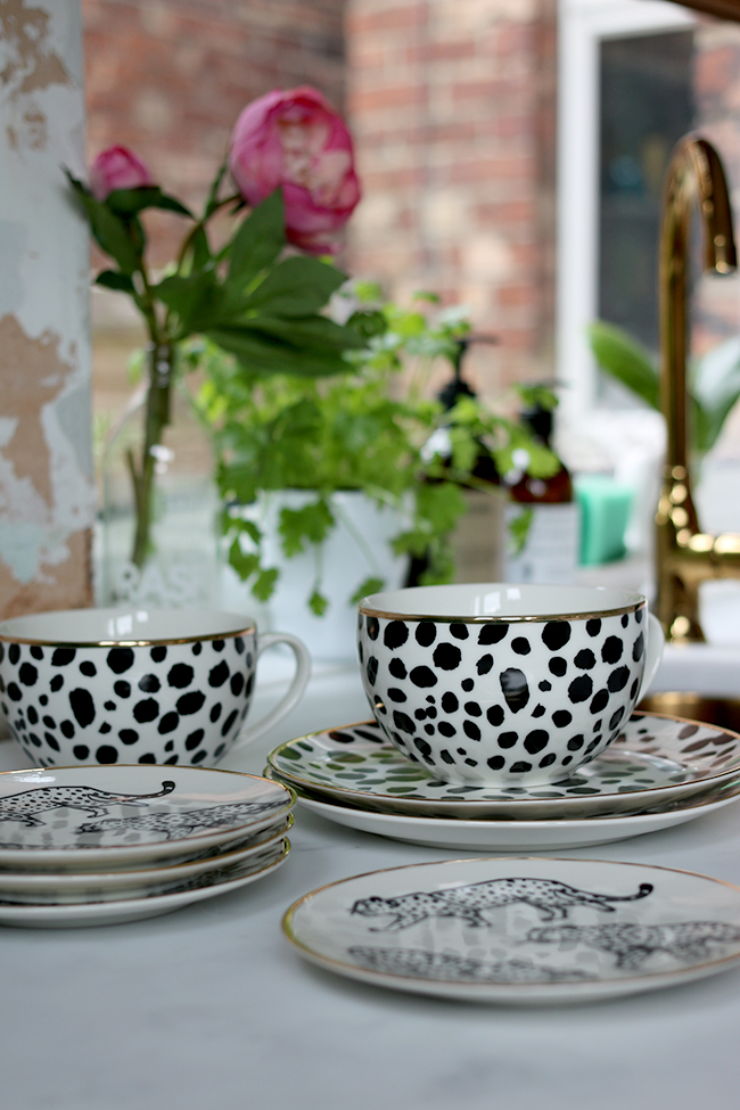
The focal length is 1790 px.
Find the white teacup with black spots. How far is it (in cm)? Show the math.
Position in the image: (506, 674)
Opposite edges: (362, 679), (656, 669)
Apparent size = sqrt((656 - 362)**2 + (679 - 669)**2) = 294 px
Actual size ~ 12.4 cm
Depth = focal length * actual size / apparent size = 1790 * 12.4 / 294 = 75.5 cm
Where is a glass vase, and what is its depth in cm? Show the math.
Position in the image: (158, 498)
Opposite edges: (158, 605), (161, 345)
Apparent size = sqrt((161 - 158)**2 + (605 - 345)**2) = 260 px
Actual size ~ 15.4 cm
Depth = focal length * actual size / apparent size = 1790 * 15.4 / 260 = 106.0 cm
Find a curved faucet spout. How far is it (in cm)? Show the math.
Position in the image: (673, 295)
Opposite edges: (683, 636), (690, 134)
Apparent size = sqrt((690 - 683)**2 + (636 - 134)**2) = 502 px
Actual size ~ 34.6 cm
Depth = focal length * actual size / apparent size = 1790 * 34.6 / 502 = 123.4 cm
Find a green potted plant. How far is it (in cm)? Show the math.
Position in the image: (350, 467)
Opposite edges: (251, 590), (466, 313)
Apparent size = sqrt((466 - 251)**2 + (590 - 313)**2) = 351 px
Actual size ~ 21.8 cm
Depth = focal length * actual size / apparent size = 1790 * 21.8 / 351 = 111.2 cm
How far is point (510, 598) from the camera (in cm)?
84.7
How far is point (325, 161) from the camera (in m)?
1.017
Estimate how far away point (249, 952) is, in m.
0.681
